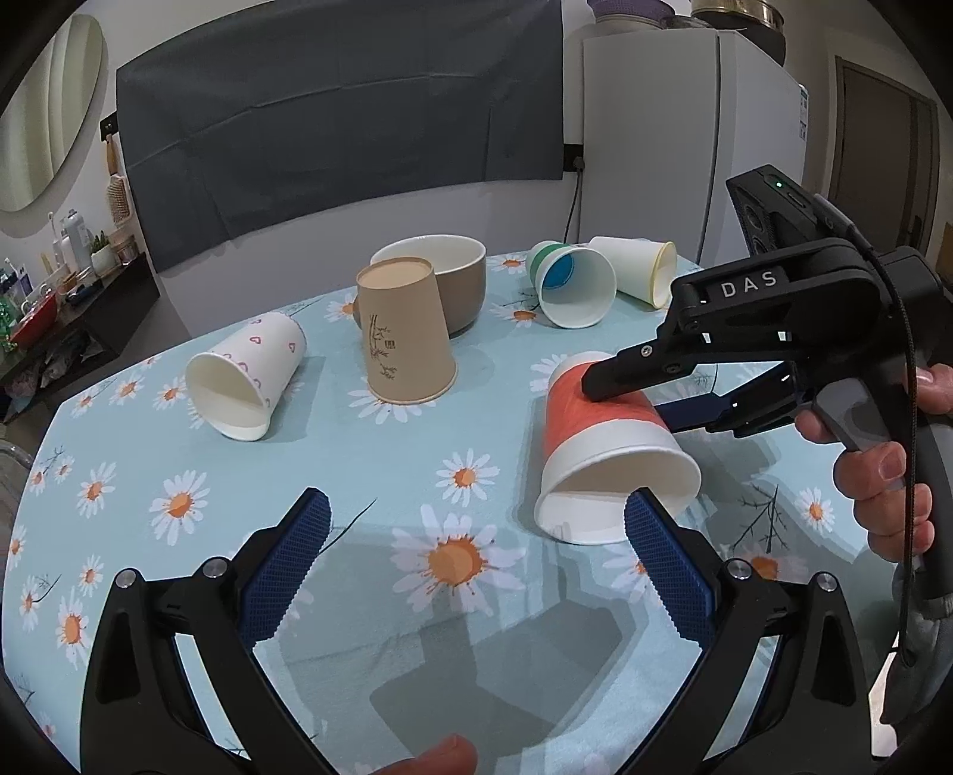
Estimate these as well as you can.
To bring the white cup at 236,383 to the horizontal middle of the image, push it to the right.
The white cup at 236,383 is offset from the bowl at 464,278, in the camera's directions, by 15.4 cm left, 8.1 cm down and 6.5 cm back.
To reach the white cup at 236,383, the brown cup at 408,359 would have to move horizontally in the image, toward the left.
